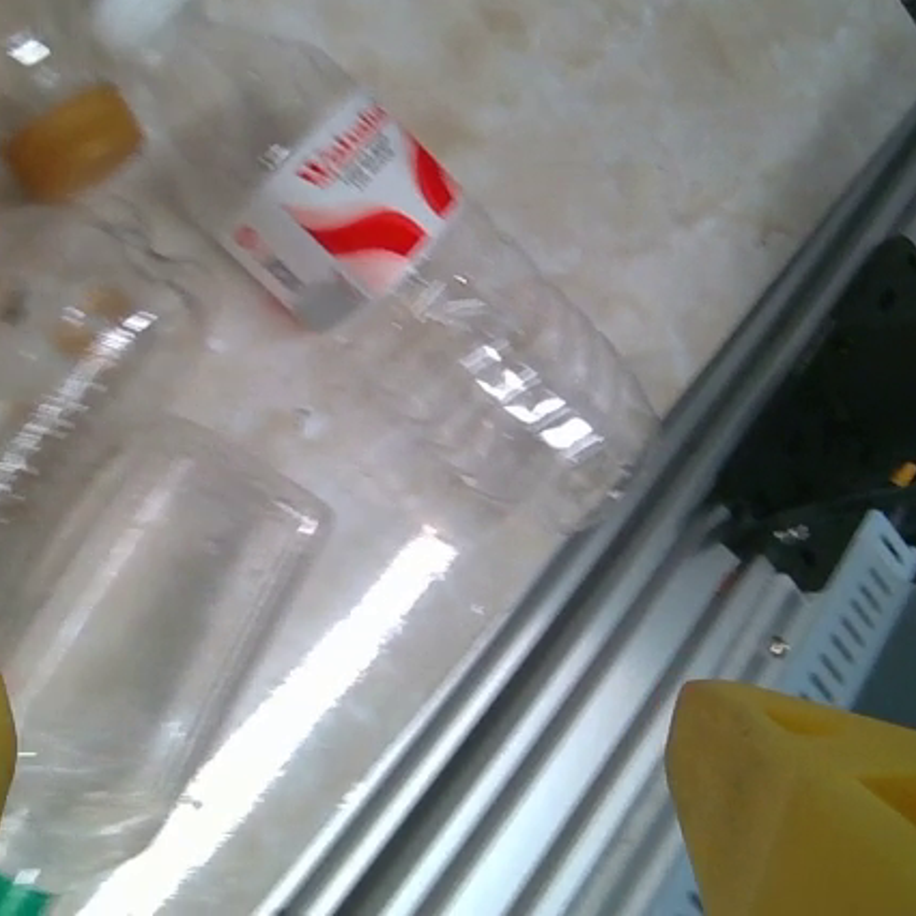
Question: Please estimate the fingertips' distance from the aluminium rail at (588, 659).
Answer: Approx. 256 millimeters

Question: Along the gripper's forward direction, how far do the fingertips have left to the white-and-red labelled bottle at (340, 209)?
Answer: Approx. 175 millimeters

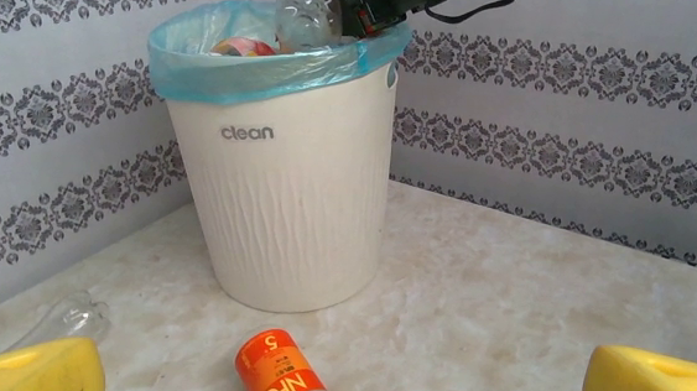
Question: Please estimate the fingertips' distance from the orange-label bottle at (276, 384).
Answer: Approx. 338 millimeters

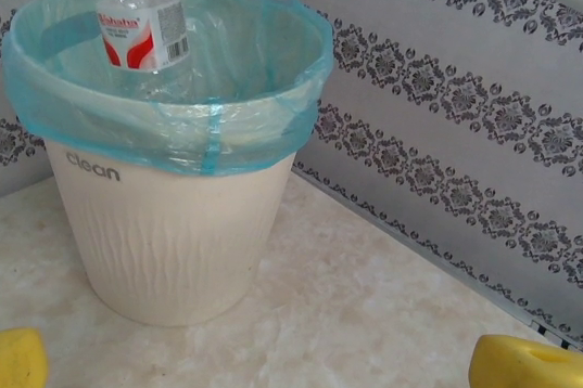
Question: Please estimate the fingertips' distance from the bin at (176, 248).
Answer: Approx. 291 millimeters

